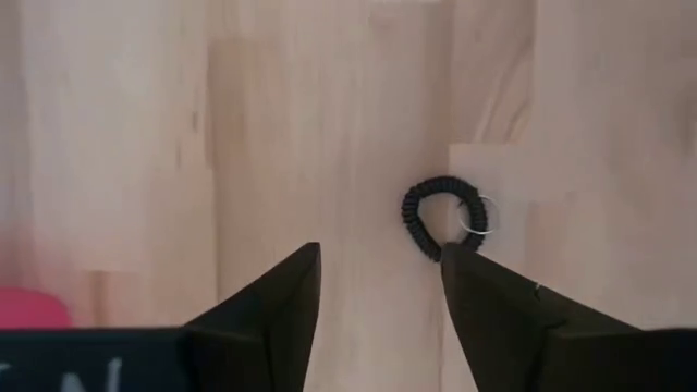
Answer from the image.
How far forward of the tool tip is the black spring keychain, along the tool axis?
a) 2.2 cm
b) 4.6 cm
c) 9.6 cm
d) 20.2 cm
c
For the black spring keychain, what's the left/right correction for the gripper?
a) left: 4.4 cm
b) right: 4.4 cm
b
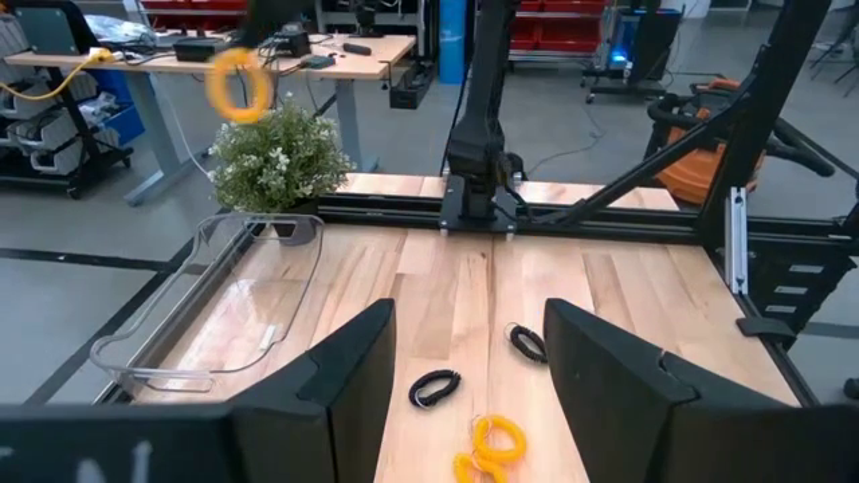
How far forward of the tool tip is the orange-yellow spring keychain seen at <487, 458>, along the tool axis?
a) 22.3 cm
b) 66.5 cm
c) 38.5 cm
a
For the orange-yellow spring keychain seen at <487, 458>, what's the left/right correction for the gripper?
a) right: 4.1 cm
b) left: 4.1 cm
a
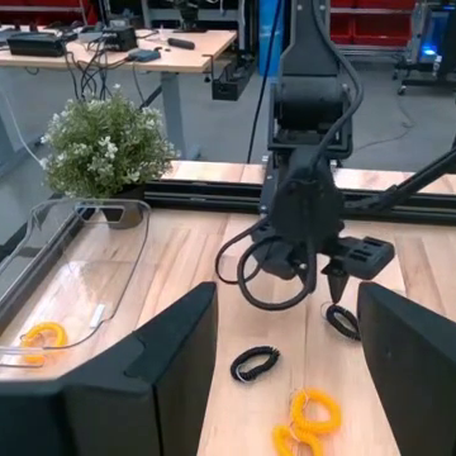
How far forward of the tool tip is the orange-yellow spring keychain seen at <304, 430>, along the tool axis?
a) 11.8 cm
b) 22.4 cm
b
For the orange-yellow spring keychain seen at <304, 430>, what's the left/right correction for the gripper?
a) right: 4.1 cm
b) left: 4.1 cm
a
